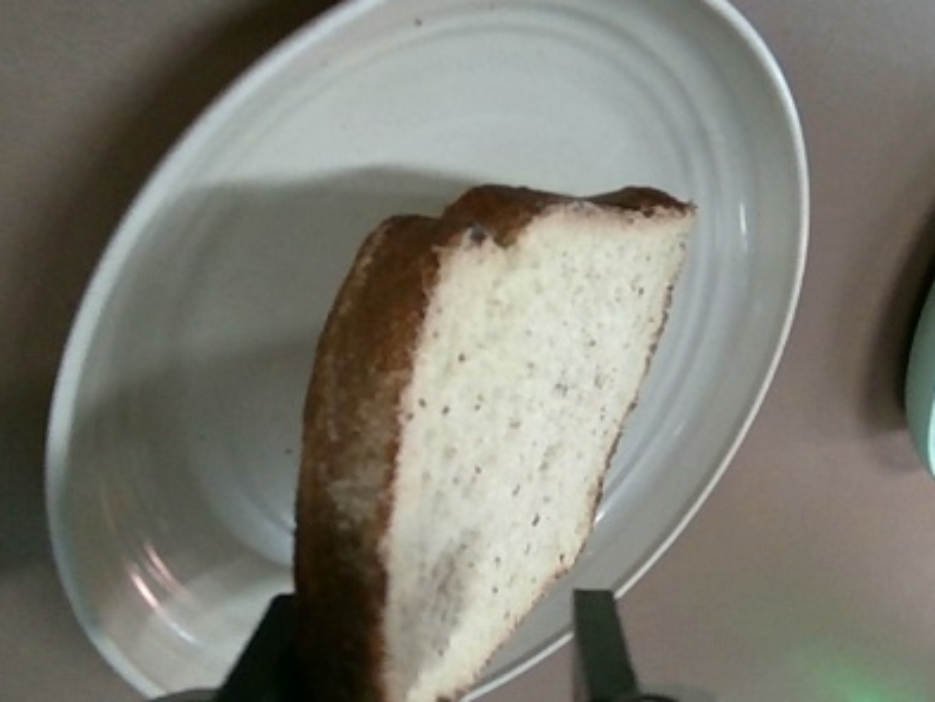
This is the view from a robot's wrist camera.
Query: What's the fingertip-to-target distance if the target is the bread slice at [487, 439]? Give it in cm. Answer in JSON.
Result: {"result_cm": 4.3}
